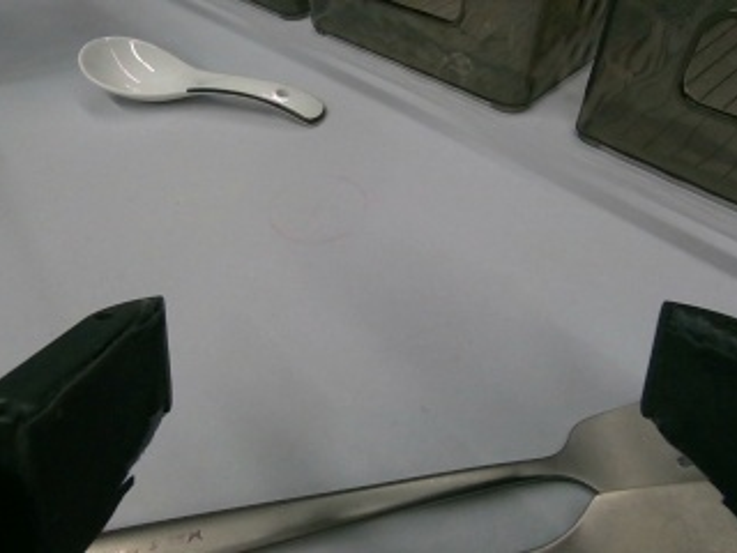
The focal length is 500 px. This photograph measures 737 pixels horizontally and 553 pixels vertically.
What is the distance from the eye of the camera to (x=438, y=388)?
0.145 metres

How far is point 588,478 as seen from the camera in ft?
0.413

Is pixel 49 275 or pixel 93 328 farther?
pixel 49 275

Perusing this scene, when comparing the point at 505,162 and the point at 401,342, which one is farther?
the point at 505,162

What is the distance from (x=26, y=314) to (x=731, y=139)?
25.4 centimetres

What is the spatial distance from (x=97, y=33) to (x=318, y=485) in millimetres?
328

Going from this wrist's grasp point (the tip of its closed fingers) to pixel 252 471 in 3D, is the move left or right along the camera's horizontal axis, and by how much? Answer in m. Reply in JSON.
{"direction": "left", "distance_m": 0.037}

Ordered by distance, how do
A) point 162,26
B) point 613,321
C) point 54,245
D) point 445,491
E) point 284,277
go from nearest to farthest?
1. point 445,491
2. point 613,321
3. point 284,277
4. point 54,245
5. point 162,26

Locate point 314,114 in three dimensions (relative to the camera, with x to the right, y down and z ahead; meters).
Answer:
(-0.025, -0.076, 0.234)

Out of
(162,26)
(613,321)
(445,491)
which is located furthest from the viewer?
(162,26)

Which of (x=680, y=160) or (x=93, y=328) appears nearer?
(x=93, y=328)

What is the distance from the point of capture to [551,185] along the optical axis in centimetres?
19.6

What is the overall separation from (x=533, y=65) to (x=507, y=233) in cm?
8.4

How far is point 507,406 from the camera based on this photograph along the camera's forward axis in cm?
14.1

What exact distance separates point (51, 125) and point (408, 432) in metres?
0.242

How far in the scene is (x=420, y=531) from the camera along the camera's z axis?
0.122m

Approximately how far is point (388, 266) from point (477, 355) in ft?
0.148

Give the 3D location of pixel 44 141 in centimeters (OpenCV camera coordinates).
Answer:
(-16.2, -6.8, 24.5)

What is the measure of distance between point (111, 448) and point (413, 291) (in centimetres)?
11.6

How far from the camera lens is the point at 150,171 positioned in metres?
0.221

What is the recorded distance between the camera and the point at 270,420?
143 millimetres

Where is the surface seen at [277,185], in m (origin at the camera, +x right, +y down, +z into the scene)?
(-0.038, -0.038, 0.208)

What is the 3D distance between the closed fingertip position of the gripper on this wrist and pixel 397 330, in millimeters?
48

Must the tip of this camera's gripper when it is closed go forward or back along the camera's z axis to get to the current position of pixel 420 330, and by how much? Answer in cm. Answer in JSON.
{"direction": "forward", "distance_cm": 4.6}

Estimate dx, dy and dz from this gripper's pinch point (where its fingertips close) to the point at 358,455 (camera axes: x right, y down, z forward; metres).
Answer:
(-0.008, 0.042, 0.023)

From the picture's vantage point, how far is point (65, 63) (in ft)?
0.973

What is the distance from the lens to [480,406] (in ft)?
0.463
